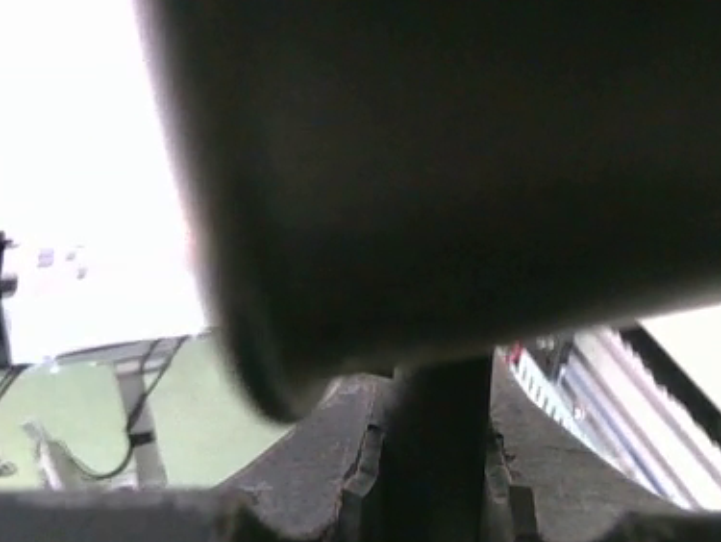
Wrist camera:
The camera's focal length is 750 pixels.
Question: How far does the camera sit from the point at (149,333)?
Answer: 50.1 cm.

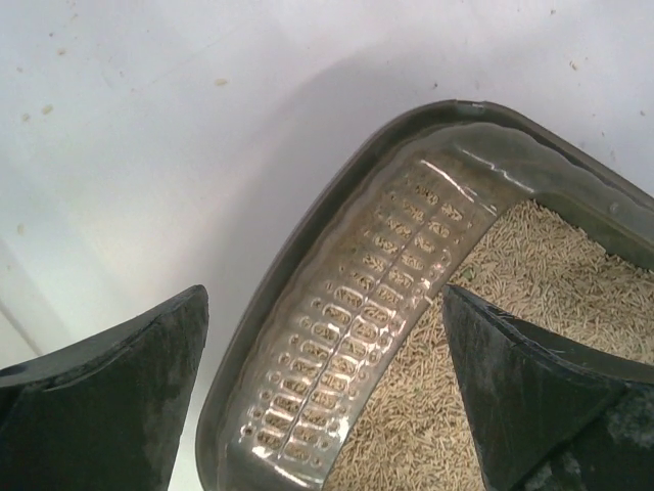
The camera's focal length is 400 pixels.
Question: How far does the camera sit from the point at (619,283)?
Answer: 25.9 cm.

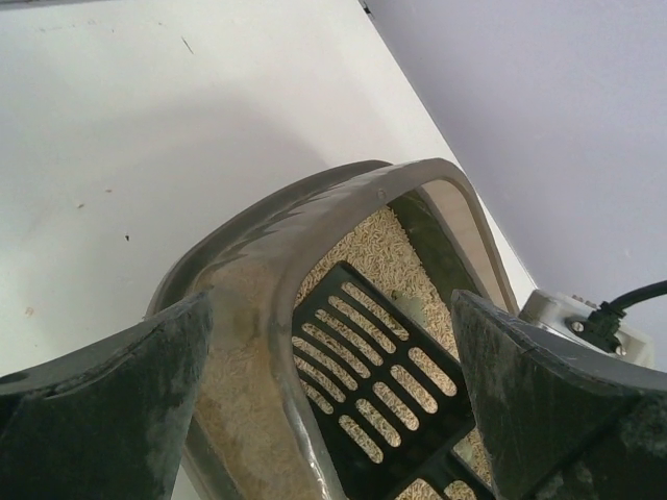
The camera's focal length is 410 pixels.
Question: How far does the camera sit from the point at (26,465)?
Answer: 6.3 cm.

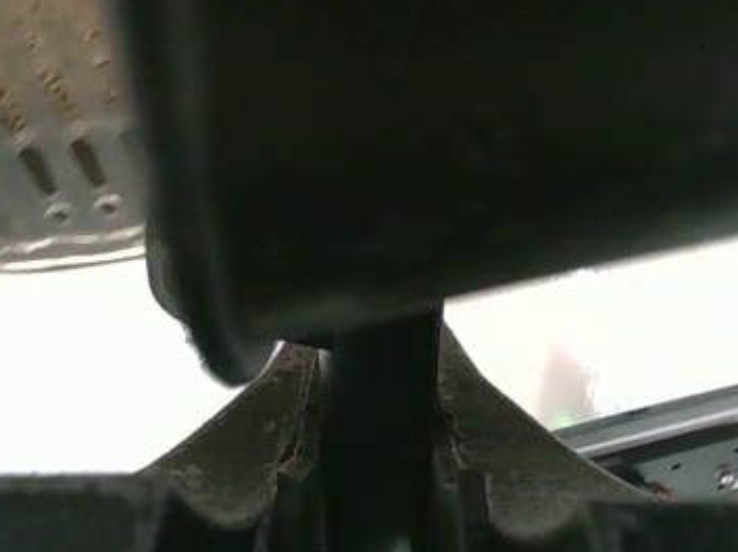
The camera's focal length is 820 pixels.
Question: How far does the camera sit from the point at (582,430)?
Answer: 44.2 cm.

